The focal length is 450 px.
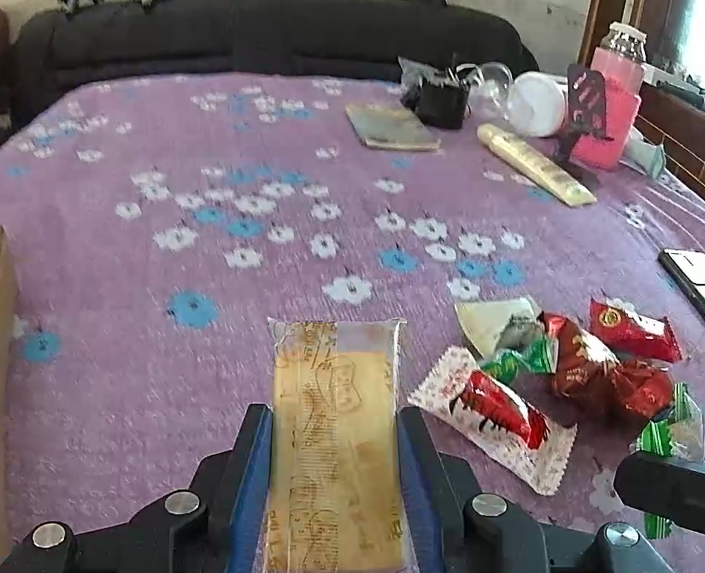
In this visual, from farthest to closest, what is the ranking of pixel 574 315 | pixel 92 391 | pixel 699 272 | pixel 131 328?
pixel 699 272, pixel 574 315, pixel 131 328, pixel 92 391

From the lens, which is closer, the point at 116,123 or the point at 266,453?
the point at 266,453

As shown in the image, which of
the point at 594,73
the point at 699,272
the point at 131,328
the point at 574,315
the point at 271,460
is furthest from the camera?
the point at 594,73

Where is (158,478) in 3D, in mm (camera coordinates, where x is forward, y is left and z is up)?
(150, 74, -74)

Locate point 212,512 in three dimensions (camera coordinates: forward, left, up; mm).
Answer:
(74, 26, -42)

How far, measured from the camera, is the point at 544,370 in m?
0.199

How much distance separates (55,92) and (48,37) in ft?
0.673

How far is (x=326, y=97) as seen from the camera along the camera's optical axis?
1.733 ft

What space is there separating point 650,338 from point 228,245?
266 mm

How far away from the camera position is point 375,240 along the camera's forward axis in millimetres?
291

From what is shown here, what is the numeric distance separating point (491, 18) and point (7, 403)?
1722 millimetres

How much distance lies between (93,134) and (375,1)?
1255mm

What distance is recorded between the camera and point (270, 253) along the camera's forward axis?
0.879 feet

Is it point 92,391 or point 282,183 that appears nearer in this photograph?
point 92,391

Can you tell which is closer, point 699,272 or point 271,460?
point 271,460

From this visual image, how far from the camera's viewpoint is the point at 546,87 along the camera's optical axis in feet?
1.587

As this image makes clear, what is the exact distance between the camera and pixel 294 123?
44.7 cm

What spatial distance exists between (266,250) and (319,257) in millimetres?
32

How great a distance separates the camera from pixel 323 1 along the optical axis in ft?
4.108

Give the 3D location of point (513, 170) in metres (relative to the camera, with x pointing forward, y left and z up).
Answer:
(0.428, -0.165, 0.118)

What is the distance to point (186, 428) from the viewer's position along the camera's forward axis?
170 millimetres

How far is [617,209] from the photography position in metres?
0.403

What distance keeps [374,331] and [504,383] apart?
9.3 centimetres
